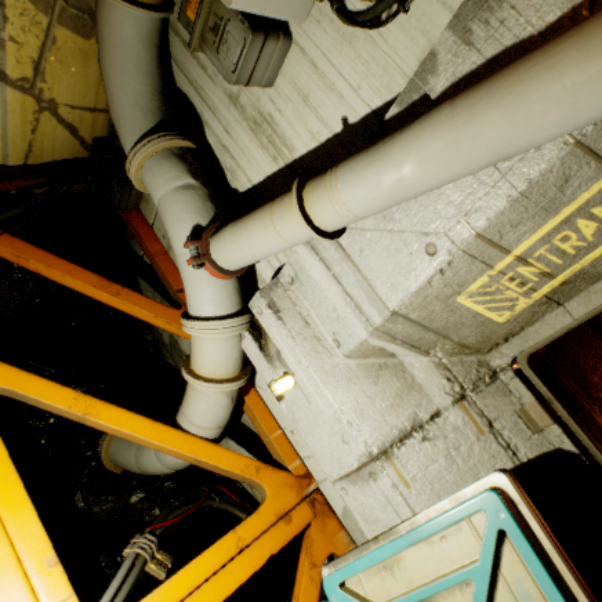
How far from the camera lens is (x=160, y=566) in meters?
3.69

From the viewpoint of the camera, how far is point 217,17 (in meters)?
3.13

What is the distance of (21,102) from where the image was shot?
15.1 ft

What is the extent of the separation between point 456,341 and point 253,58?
2410 millimetres

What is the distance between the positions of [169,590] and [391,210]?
3301 millimetres

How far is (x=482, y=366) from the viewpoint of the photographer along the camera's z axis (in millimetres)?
3039

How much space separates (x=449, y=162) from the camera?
2.00m

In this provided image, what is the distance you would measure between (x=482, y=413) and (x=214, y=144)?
3.25 metres

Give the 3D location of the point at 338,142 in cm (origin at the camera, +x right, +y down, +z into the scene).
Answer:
(28, -112, 315)

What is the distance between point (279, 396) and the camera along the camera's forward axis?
3795mm

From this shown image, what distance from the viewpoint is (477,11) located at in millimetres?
2031

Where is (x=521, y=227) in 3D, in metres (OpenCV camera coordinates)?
(1.15, -0.38, 2.25)

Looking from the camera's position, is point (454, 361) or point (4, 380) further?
point (4, 380)

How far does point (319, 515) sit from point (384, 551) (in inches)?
62.1

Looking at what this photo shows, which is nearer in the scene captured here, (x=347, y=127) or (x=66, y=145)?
(x=347, y=127)

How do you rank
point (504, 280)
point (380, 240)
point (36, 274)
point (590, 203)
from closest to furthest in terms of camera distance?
point (590, 203) → point (504, 280) → point (380, 240) → point (36, 274)

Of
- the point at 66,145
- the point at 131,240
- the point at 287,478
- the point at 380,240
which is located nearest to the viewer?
the point at 380,240

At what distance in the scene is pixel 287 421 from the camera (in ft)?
15.0

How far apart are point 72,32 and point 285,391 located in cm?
390

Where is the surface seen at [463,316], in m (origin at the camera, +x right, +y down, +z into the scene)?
(1.05, 0.10, 2.79)

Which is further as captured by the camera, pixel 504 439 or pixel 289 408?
pixel 289 408

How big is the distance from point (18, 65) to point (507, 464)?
17.7 ft

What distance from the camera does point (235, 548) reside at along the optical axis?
382 cm
